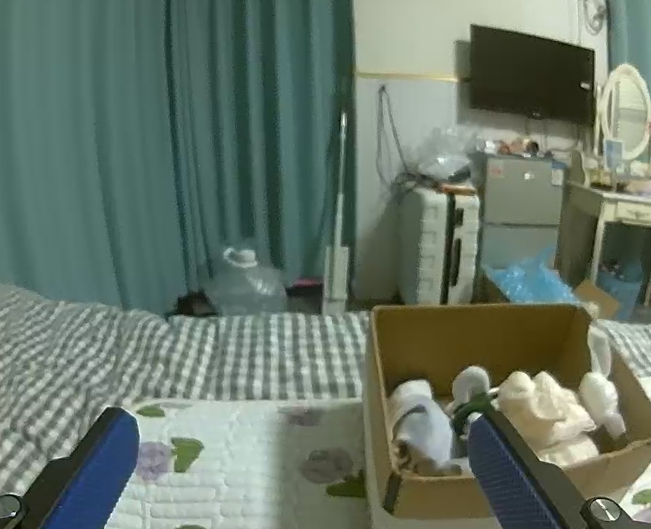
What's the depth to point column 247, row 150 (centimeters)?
221.4 cm
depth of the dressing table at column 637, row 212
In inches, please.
69.6 in
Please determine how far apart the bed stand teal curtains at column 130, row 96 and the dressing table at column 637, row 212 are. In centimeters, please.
234.3 cm
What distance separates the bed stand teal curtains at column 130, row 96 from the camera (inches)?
63.7 in
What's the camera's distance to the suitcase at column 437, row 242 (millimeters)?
1858 mm
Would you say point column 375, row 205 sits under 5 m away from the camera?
yes
